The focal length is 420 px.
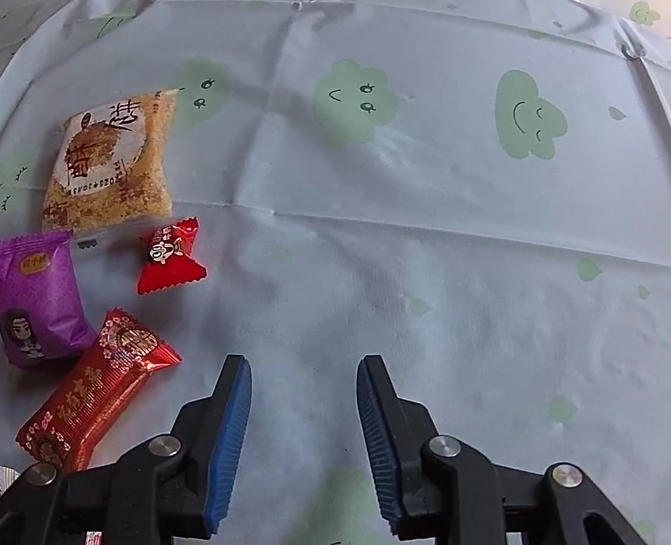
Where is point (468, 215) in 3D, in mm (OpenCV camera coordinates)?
(60, -25, 181)

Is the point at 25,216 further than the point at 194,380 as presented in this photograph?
Yes

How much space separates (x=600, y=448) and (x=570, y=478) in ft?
0.316

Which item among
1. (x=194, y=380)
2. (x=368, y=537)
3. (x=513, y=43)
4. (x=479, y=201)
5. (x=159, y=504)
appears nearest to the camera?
(x=159, y=504)

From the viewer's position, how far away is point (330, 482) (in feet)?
0.454

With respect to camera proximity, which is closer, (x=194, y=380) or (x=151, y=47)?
(x=194, y=380)

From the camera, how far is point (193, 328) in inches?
6.45

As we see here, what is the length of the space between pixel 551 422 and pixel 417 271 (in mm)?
85

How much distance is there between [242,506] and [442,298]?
11.3 cm

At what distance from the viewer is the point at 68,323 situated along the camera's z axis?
0.466 ft

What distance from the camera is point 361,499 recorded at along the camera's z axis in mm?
135

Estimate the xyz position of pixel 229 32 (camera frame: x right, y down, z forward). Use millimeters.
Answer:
(-68, -158, 236)

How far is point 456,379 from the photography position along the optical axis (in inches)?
6.03

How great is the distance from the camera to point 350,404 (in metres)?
0.151

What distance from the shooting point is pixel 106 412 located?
0.446 ft

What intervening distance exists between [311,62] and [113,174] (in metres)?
0.129

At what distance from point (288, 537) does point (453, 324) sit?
0.104 metres

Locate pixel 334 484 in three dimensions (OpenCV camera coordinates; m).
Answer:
(0.001, 0.077, 0.138)

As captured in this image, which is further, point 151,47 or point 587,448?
point 151,47

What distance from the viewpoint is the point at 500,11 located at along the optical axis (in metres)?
0.240

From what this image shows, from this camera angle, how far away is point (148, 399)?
15.2cm

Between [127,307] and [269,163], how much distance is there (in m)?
0.095

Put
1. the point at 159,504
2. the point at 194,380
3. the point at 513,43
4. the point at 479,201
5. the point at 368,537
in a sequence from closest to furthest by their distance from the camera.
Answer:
1. the point at 159,504
2. the point at 368,537
3. the point at 194,380
4. the point at 479,201
5. the point at 513,43
